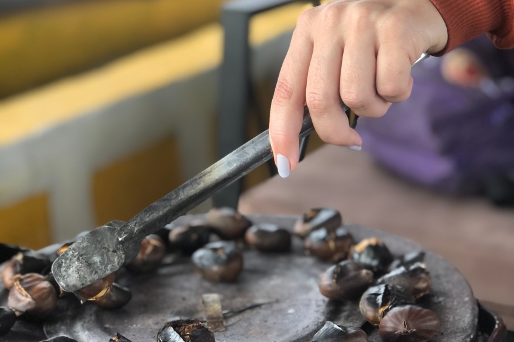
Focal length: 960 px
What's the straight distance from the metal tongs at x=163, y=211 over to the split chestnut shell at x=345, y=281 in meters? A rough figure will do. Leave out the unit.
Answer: 0.11
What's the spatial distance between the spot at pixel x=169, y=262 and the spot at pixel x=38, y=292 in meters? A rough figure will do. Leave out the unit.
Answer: 0.11
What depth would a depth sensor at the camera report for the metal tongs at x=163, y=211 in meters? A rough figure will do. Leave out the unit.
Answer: 0.47
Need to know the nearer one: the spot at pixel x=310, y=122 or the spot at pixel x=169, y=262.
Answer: spot at pixel x=310, y=122
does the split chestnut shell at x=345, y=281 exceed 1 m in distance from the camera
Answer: No.
